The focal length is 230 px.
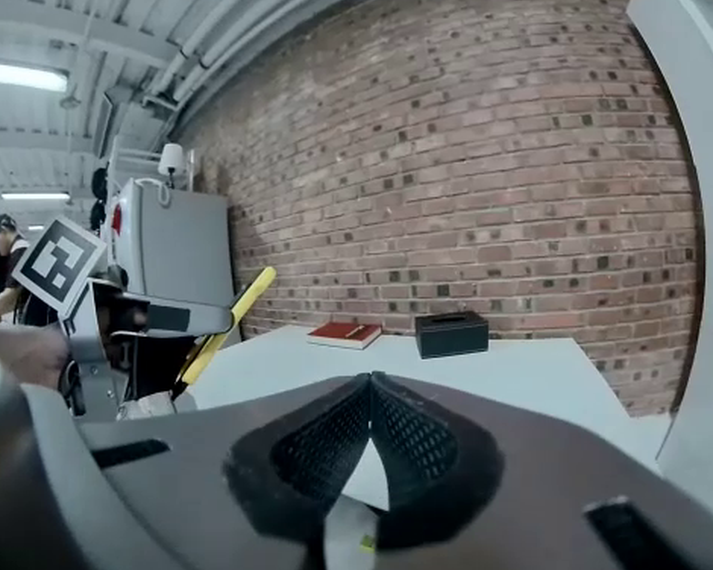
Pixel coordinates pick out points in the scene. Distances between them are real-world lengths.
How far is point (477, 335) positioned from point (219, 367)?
813 mm

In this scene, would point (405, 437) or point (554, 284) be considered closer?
point (405, 437)

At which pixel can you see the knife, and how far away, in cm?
(254,291), 23.7 cm

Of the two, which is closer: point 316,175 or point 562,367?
point 562,367

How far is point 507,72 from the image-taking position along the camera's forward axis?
489 mm

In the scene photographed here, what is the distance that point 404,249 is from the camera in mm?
801

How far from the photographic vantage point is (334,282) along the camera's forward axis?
974 millimetres

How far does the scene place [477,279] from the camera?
0.693 meters

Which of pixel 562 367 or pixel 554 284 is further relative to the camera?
pixel 554 284

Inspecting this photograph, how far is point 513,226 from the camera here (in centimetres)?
60.7

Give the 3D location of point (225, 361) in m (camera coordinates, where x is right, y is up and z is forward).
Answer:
(-0.461, -0.275, 0.750)

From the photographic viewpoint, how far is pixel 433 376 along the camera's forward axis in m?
0.541

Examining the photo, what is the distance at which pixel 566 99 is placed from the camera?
0.418 meters

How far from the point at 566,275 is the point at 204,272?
1.550 metres

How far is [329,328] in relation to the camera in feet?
3.038

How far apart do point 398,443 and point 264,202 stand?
1.252 m

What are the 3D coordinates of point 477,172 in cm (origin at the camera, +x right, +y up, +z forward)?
(39.0, 36.3, 62.8)

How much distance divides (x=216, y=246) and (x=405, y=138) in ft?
3.593
